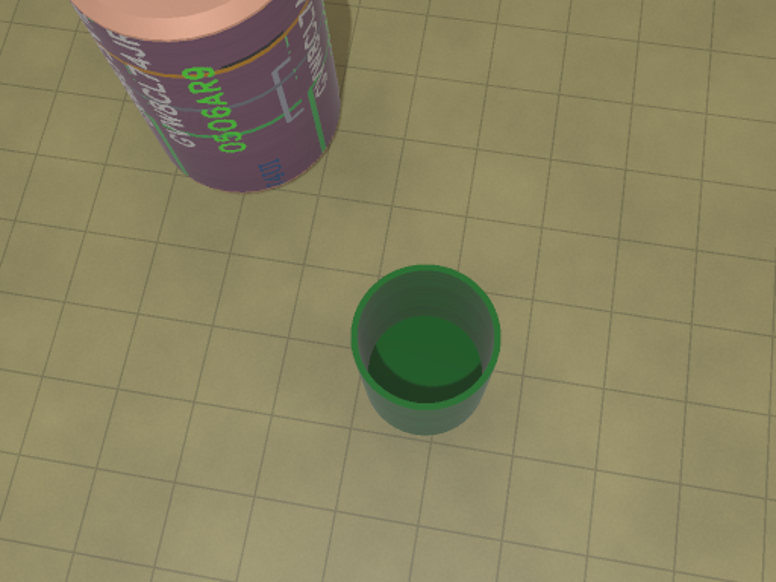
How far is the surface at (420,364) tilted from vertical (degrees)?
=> 90
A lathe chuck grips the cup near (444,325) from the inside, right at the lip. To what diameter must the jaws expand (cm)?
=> 4.1
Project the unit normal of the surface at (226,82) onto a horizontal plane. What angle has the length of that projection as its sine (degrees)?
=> 90
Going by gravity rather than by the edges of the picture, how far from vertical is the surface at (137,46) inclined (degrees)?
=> 0
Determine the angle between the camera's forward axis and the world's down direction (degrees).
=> 17
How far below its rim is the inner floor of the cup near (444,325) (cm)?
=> 5.1
